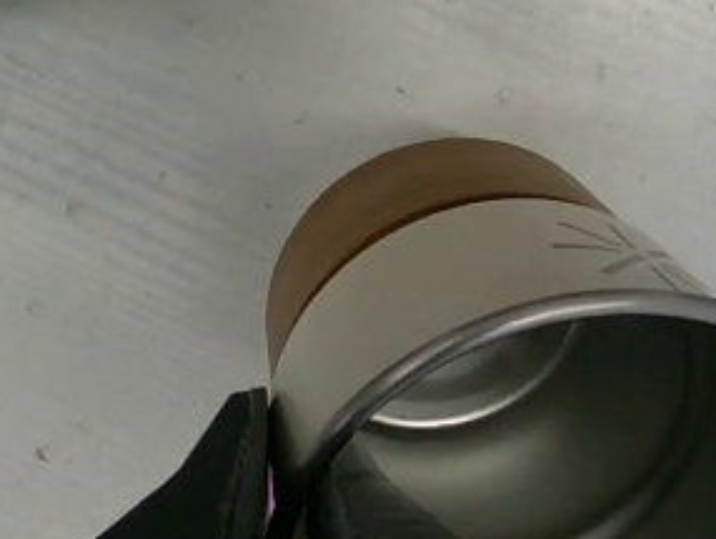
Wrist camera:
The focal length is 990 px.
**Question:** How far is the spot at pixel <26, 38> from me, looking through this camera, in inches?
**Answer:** It's roughly 7.8 in from the lens.

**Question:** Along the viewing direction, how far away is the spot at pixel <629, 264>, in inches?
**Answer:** I'd say 5.0 in.

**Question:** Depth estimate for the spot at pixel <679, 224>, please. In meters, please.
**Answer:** That's 0.218 m.

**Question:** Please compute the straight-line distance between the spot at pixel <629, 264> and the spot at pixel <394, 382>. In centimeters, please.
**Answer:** Close to 3.7 cm.

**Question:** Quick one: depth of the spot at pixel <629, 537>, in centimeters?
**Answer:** 17.3 cm from the camera.

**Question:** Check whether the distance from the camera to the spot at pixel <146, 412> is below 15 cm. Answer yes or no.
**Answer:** No.

